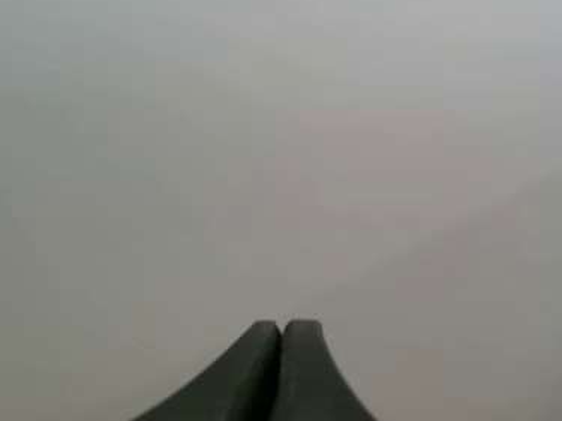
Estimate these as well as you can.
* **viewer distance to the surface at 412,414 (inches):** 22
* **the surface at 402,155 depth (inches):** 18
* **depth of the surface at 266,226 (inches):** 19
